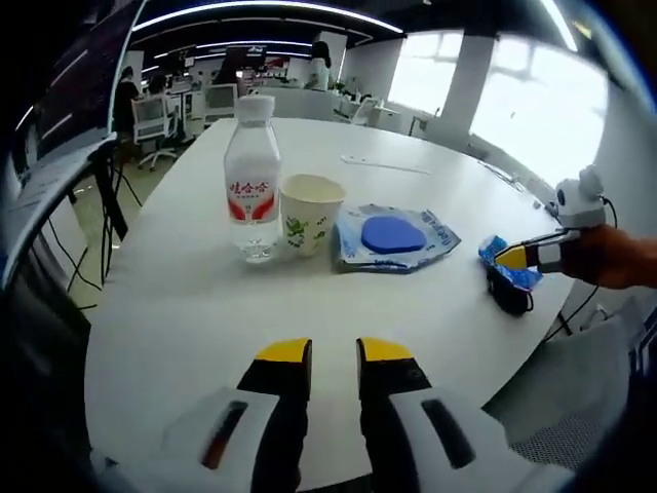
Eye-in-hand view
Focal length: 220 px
Compute the depth of the spot at pixel x=340, y=172 in camera coordinates. In mm, please.
484 mm
What distance is the spot at pixel x=227, y=251 from the camera at in mm?
245 mm
Seen from the camera, which is farther off, the spot at pixel x=285, y=106 or the spot at pixel x=382, y=192?
The spot at pixel x=285, y=106
